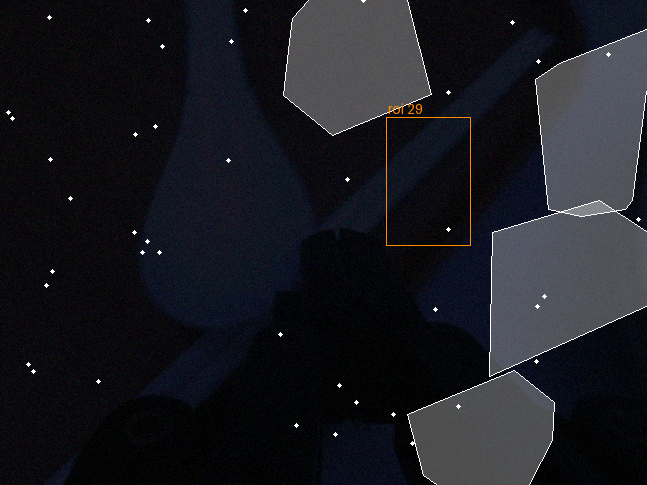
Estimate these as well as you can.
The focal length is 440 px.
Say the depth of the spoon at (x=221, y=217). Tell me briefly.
12.9cm, roughly.

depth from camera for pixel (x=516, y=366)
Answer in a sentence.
The camera is 12.3cm from pixel (x=516, y=366).

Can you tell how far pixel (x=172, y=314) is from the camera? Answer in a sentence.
It's 12.3cm away.

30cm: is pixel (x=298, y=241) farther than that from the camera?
no

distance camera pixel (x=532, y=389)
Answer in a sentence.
The camera is 12.2cm from pixel (x=532, y=389).

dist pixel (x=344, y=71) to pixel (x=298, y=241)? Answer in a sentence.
I get 5.8cm.

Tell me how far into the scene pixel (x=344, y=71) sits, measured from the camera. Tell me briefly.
Somewhere near 14.0cm.

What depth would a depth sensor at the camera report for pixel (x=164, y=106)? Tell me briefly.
13.8cm, roughly.

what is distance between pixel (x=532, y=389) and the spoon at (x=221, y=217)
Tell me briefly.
Estimated: 9.9cm.

